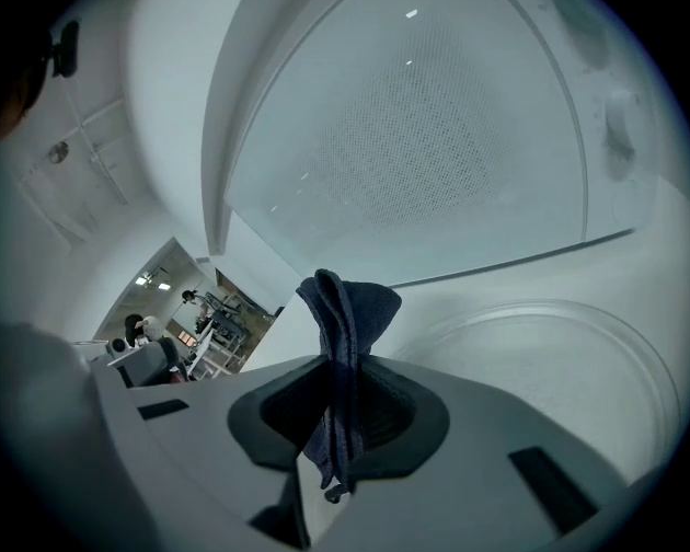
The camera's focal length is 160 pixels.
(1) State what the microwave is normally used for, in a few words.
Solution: Heating food
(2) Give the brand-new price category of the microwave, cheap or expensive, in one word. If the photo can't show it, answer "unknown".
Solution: Unknown
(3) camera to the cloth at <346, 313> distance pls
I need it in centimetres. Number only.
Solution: 9.8
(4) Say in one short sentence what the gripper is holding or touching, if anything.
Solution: The gripper is holding a dark blue cloth.
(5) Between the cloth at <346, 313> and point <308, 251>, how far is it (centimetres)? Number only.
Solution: 15.3
